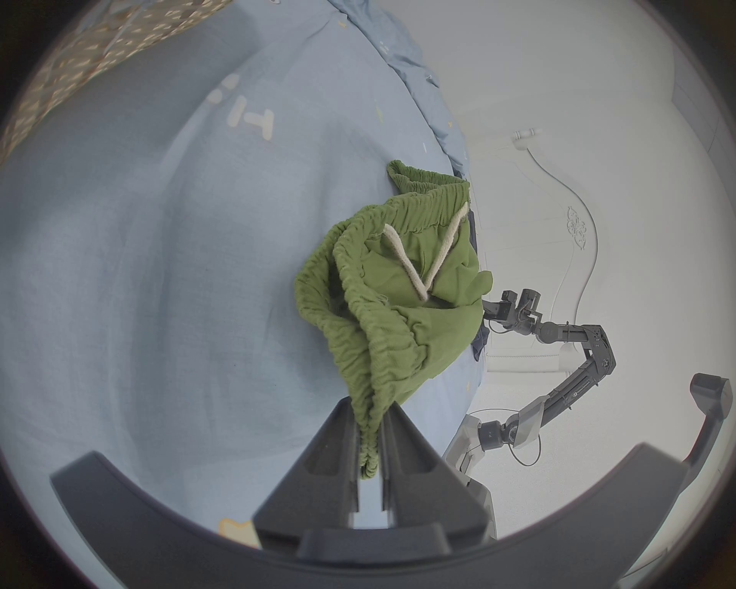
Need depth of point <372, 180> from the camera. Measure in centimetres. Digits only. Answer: 18.5
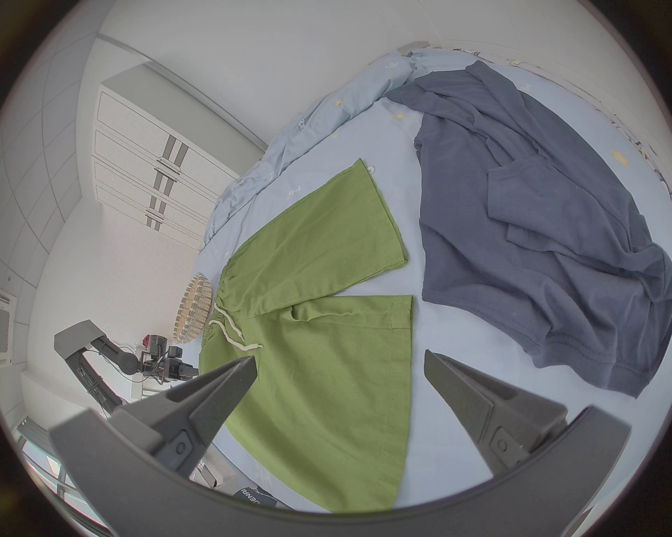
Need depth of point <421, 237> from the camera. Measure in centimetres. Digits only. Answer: 19.9
